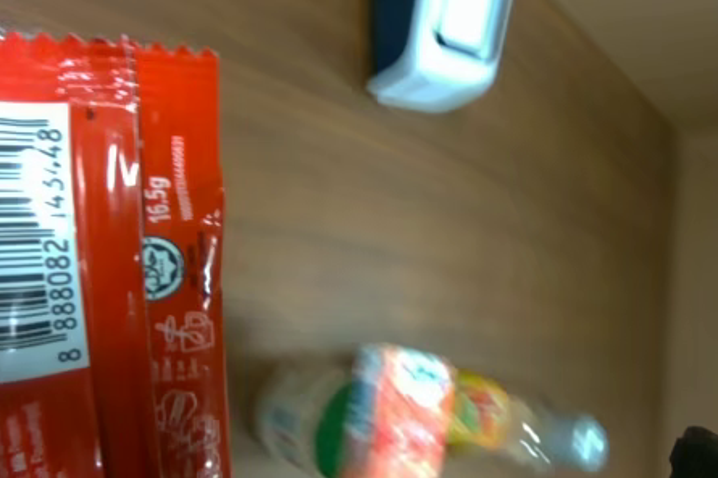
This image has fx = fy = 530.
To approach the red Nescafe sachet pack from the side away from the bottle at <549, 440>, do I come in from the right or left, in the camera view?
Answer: Left.
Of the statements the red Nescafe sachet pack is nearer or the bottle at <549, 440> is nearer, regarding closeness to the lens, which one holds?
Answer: The red Nescafe sachet pack is nearer.
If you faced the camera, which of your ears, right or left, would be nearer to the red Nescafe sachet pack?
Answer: Right.
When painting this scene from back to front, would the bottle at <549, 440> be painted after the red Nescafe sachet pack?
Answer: No.
